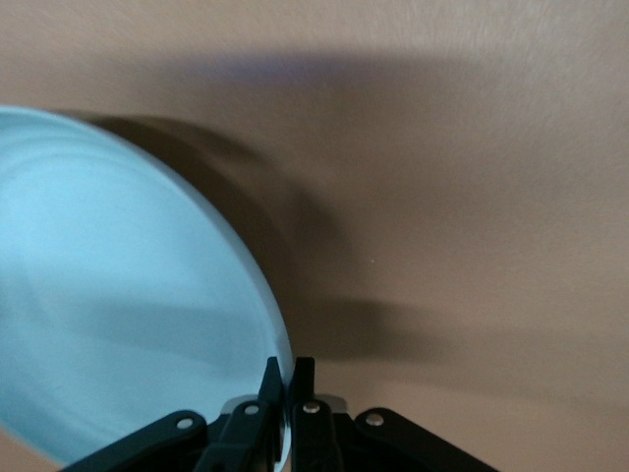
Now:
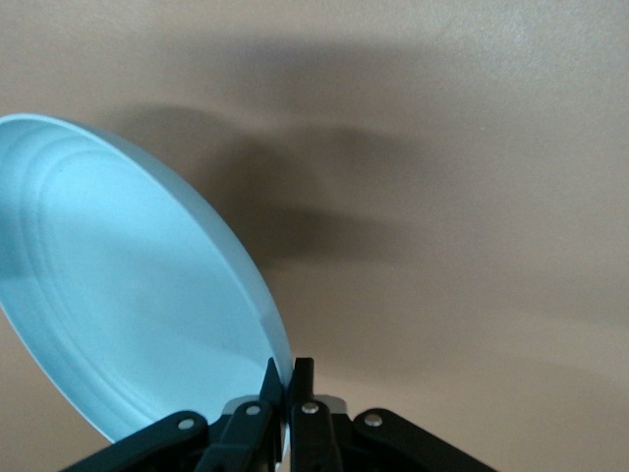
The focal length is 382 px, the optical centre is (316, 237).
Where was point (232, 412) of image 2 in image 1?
on the gripper
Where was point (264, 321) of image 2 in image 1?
moved
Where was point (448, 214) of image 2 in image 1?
[461, 155]
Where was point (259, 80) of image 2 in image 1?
out of view
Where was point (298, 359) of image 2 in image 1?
on the gripper
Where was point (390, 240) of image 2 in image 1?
[363, 209]
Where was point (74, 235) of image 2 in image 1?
out of view
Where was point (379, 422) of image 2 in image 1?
on the gripper
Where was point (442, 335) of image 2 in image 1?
[458, 367]
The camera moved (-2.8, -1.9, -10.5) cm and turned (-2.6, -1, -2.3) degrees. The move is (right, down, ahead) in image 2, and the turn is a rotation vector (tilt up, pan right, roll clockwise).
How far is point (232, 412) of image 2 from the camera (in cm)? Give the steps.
Match in image 1: it moves with the camera, so can't triangulate
Depth by eye ≈ 12.1 cm
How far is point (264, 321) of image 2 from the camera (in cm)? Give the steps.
Match in image 1: it moved, so can't triangulate
Depth by eye ≈ 13.8 cm
